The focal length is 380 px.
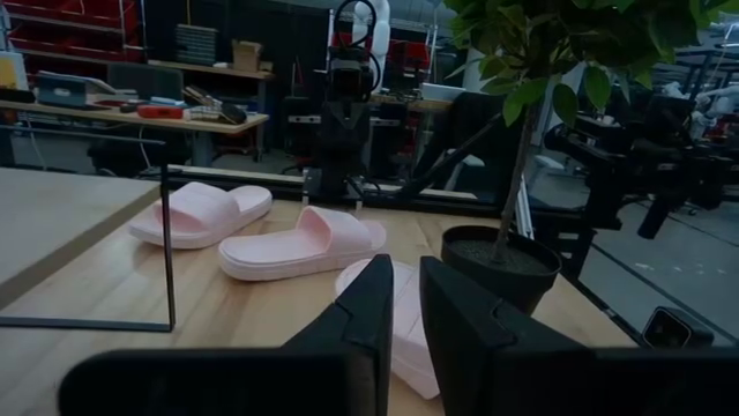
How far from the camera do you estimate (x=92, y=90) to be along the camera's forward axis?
1979 mm

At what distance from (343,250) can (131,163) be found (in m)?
2.443

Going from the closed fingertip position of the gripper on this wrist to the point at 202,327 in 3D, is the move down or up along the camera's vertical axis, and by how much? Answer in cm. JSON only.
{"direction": "down", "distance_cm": 10.3}

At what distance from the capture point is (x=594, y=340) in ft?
1.481

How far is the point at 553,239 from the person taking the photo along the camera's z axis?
0.861 meters

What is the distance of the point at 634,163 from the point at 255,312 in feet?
2.744

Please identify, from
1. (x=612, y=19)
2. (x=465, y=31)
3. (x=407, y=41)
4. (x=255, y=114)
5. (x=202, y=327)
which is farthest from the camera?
(x=407, y=41)

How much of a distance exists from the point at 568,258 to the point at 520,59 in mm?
721

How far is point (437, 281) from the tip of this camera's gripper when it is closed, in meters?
0.024

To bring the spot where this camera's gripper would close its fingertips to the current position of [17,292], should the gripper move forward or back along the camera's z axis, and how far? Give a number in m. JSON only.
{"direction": "forward", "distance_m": 0.068}

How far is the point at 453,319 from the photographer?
0.244 feet

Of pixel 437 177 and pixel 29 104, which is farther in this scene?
pixel 29 104

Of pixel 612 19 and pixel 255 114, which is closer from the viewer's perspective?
pixel 612 19

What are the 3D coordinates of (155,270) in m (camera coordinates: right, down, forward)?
(-0.279, 0.077, 0.477)

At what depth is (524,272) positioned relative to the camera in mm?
387

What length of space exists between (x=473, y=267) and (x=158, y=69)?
2.925 m

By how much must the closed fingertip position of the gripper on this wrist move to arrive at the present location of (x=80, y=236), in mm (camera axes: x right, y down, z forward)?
(-184, -4, 111)

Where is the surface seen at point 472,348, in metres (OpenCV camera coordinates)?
(0.018, 0.024, 0.065)

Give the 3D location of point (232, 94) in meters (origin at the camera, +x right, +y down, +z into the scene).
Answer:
(-1.638, -1.375, 4.381)

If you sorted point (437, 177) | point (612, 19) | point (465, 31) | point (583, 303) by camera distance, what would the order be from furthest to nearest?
point (437, 177) → point (583, 303) → point (465, 31) → point (612, 19)

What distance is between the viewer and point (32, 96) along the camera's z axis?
1866mm

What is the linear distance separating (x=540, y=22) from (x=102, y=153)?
111.64 inches

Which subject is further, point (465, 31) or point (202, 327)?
point (202, 327)

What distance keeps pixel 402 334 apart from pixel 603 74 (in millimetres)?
256

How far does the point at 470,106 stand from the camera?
225.0 cm

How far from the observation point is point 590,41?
0.272 metres

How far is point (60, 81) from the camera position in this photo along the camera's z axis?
1.830 meters
